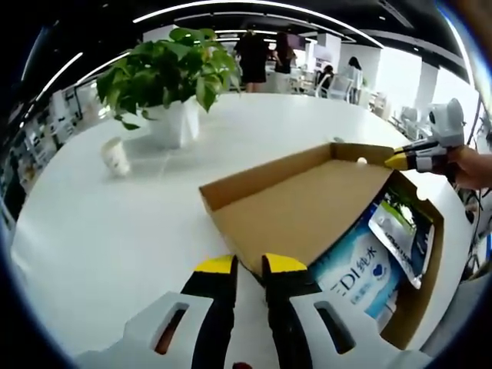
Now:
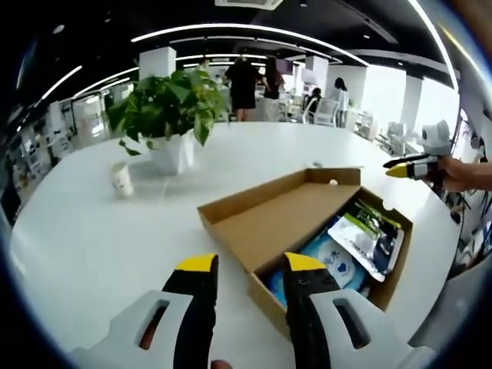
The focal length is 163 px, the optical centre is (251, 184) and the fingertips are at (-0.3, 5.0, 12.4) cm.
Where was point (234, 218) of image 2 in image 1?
[244, 201]
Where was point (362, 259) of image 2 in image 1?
[401, 260]
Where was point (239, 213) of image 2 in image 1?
[250, 194]
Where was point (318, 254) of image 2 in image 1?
[352, 252]
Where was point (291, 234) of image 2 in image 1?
[318, 224]
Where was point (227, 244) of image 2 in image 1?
[233, 234]
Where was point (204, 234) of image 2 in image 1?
[207, 221]
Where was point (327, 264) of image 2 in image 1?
[363, 265]
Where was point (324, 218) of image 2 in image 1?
[359, 206]
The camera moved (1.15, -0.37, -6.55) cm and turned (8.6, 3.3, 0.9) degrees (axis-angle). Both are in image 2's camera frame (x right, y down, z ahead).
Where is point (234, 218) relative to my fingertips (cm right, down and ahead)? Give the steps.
Match in image 1: (244, 201)
Lens distortion: small
With the camera's turn undone = (244, 201) rotated by (-8.6, -3.3, -0.9) degrees = (235, 227)
Shift in y = 227 - 218 = 9 px, too small to triangulate
Depth ≈ 29.6 cm
Right of the camera ≈ -3.2 cm
Down from the camera ≈ 6.4 cm
Offset = (right, down, depth) - fingertips = (-3.2, 6.4, 29.6) - (-0.3, 5.0, 12.4) = (-2.9, 1.4, 17.2) cm
Is that point where the fingertips would close? no
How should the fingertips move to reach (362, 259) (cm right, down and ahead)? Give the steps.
Match in image 1: (401, 260)
Lens distortion: too large to triangulate
Depth ≈ 16.6 cm
Right of the camera ≈ 15.2 cm
Down from the camera ≈ 10.3 cm
Offset = (right, down, depth) - fingertips = (15.2, 10.3, 16.6) - (-0.3, 5.0, 12.4) = (15.5, 5.3, 4.2) cm
Is that point where the fingertips would close? no
